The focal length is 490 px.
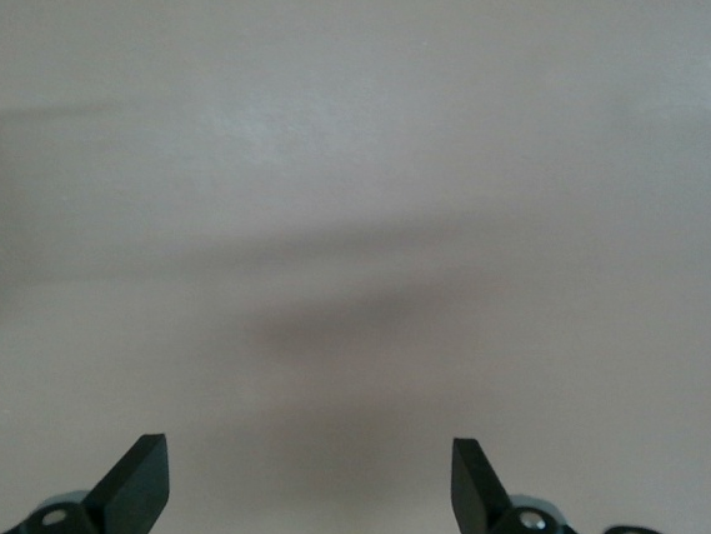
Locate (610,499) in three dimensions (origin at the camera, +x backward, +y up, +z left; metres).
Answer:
(-0.618, -0.299, -0.327)

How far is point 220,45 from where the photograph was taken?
483mm

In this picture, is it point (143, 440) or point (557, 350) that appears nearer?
point (143, 440)

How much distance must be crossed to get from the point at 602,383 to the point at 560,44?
39.4cm

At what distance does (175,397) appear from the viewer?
539mm

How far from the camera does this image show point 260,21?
48.3 cm

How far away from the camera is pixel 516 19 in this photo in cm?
50.6

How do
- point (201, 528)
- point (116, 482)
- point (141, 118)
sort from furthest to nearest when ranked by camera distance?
point (201, 528)
point (141, 118)
point (116, 482)

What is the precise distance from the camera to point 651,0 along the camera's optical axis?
1.694 ft

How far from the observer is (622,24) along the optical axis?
518 millimetres

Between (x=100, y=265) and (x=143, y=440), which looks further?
(x=100, y=265)

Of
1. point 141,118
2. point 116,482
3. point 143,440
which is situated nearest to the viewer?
point 116,482

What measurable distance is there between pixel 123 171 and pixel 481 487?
0.49 m

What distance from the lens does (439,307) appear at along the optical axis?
55.2 centimetres

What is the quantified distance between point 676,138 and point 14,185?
28.13 inches

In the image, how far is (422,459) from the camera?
582 millimetres

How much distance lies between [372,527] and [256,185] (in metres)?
0.43

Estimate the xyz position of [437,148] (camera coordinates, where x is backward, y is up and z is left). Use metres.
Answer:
(-0.521, 0.127, -0.088)

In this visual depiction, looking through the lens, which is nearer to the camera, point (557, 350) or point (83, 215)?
point (83, 215)

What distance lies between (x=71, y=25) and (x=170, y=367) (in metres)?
0.36

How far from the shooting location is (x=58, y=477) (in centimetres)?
54.2

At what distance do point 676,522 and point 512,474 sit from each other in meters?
0.24

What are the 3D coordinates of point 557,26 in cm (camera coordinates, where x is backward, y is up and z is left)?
(-51.1, 25.3, -21.3)
